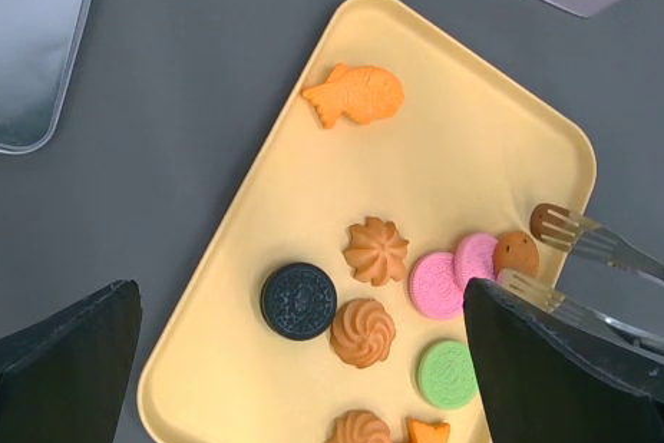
Relative to the gripper, which way, left or right in the camera view, is the pink cookie at (435, 291)'s sideways misalignment?
[A] left
[B] right
B
Which way would a fan aimed from the black cookie at (297, 293) at the speckled orange cookie at (517, 253) push the air, left or right as seen by the camera?
[A] left
[B] right
B
If the gripper drifted off the pink cookie at (435, 291) and ended up over the black cookie at (297, 293), which way did it drift, left or right?
[A] right
[B] left
B
